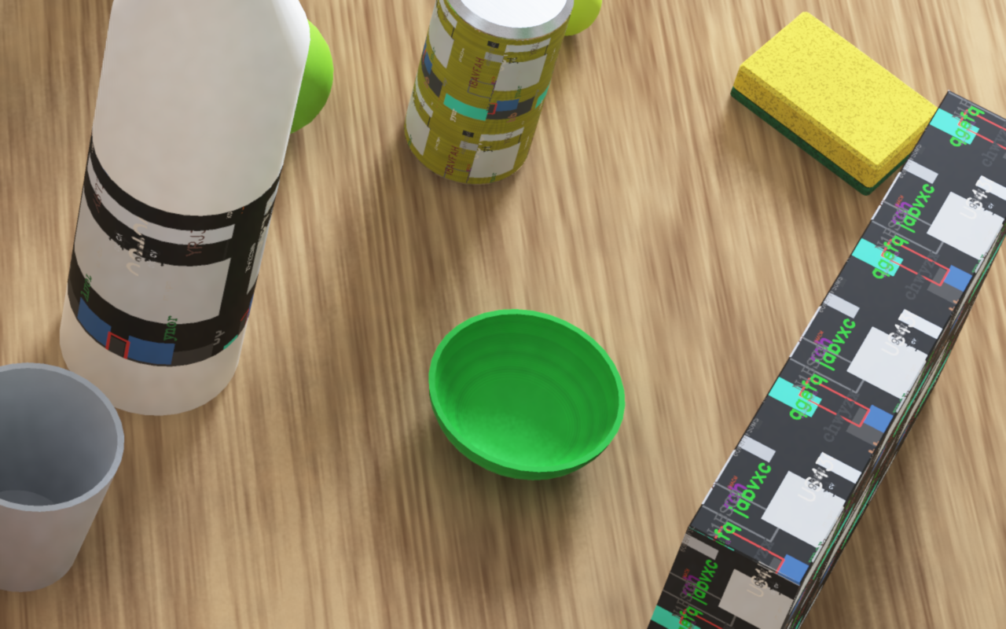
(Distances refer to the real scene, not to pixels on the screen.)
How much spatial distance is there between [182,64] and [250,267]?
157 mm

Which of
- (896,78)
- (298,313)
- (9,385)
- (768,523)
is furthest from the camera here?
(896,78)

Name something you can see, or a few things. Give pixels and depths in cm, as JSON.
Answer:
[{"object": "bowl", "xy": [525, 394], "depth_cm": 188.1}]

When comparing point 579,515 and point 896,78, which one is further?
point 896,78

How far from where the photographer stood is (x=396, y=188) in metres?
1.950

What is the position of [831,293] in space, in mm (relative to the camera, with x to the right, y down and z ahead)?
(146, -9, 1705)

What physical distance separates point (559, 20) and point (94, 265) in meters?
0.270

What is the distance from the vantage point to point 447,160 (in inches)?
76.49

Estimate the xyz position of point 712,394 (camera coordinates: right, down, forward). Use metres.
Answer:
(0.104, 0.040, 1.908)

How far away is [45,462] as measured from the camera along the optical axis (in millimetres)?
1777

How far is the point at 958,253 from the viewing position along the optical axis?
68.23 inches

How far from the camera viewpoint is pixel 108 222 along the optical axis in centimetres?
174.1

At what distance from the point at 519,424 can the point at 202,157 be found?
26.3 centimetres

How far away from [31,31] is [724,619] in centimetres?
54.1

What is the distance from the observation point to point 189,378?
5.968ft

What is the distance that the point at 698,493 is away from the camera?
187.0 centimetres

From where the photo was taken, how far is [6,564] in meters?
1.739

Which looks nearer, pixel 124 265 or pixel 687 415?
pixel 124 265
